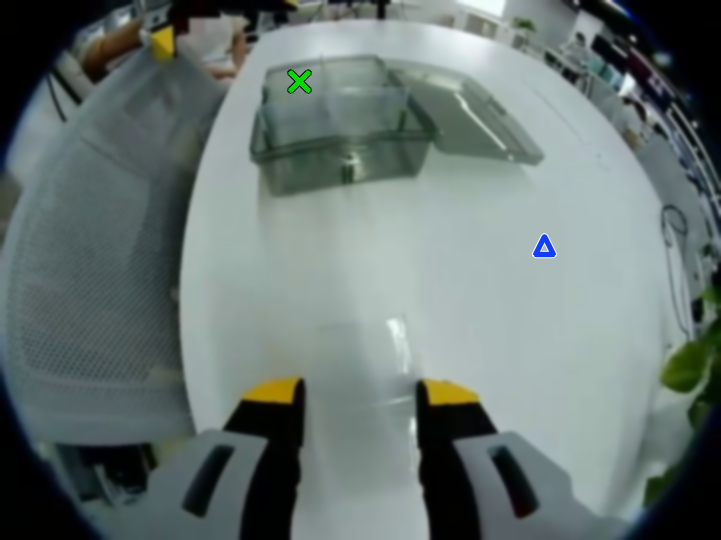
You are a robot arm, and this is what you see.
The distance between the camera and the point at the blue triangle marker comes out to 15.1 cm.
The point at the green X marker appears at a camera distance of 18.7 cm.
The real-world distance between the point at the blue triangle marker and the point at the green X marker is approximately 28.6 cm.
